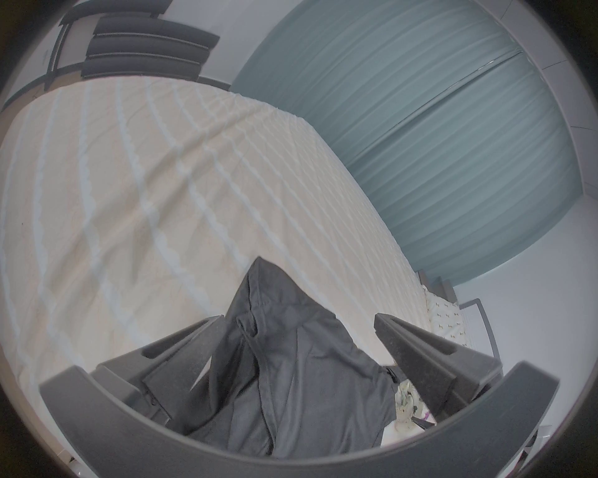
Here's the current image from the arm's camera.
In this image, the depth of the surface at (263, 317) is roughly 0.190 metres.
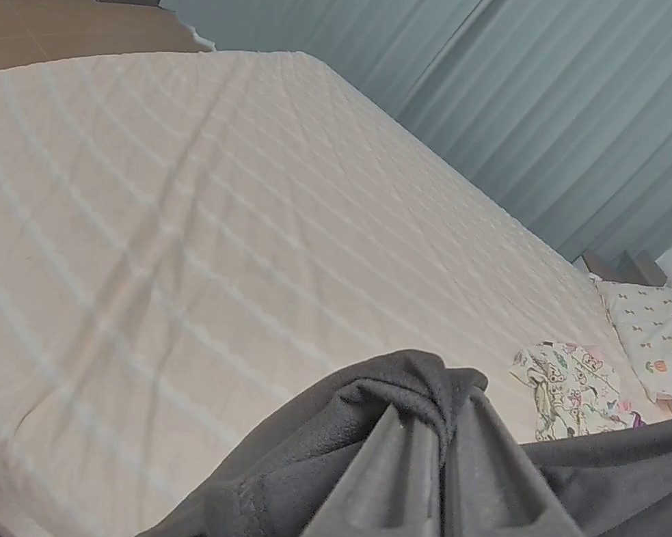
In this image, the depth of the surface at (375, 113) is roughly 1.292 metres.
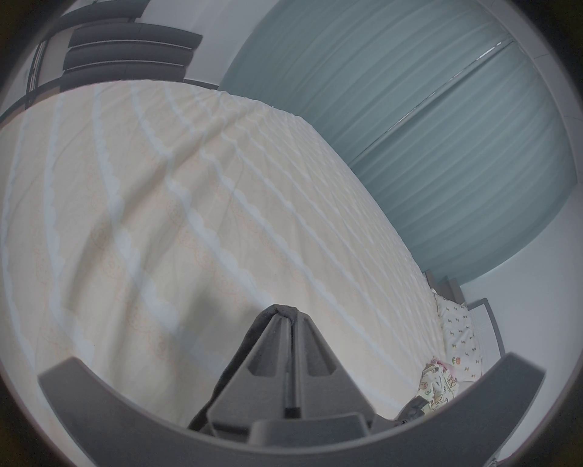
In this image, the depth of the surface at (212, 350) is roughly 0.102 metres.
